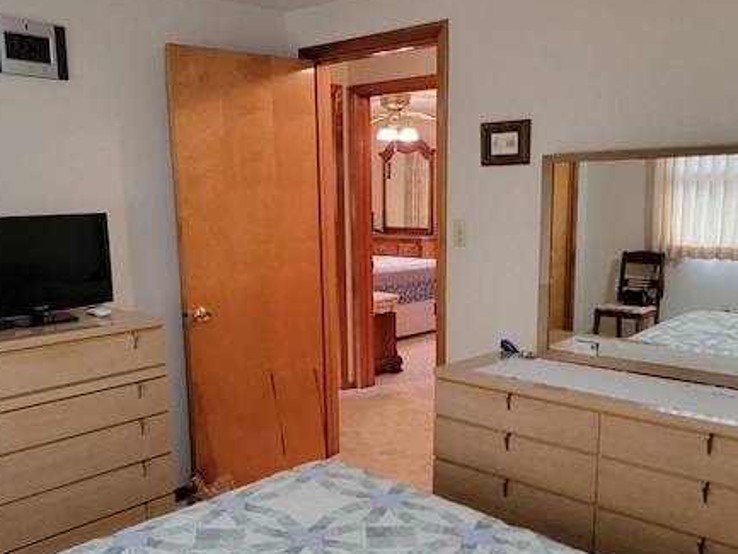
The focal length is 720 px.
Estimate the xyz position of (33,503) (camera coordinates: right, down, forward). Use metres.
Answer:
(-1.16, 0.79, 2.42)

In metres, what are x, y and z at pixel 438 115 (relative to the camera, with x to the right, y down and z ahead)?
(0.30, -0.71, 3.22)

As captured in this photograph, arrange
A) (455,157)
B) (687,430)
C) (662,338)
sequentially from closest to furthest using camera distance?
(687,430), (662,338), (455,157)

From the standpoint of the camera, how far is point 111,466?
2.64m

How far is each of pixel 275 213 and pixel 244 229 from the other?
201mm

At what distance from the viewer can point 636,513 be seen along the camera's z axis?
2.20 m

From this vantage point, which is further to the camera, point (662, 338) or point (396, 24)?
point (396, 24)

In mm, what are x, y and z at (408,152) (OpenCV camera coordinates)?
(481, -1536, 9078)

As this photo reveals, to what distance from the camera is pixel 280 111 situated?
3572 millimetres

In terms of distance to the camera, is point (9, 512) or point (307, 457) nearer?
point (9, 512)

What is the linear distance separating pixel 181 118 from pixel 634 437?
2.23 metres

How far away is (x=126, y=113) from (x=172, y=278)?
0.76 meters

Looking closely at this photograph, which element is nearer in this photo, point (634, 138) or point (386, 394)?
point (634, 138)

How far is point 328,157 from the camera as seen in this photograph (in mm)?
3844

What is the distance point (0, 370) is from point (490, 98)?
212cm

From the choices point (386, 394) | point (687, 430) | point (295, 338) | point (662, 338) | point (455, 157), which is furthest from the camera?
point (386, 394)

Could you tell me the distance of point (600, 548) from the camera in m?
2.29

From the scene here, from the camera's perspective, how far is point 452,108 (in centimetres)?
315

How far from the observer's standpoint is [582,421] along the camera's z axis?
231cm

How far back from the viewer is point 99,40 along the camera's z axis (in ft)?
9.94

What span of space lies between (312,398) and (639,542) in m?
1.99

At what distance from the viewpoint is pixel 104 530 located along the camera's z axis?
2632mm

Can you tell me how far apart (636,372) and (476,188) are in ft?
3.28
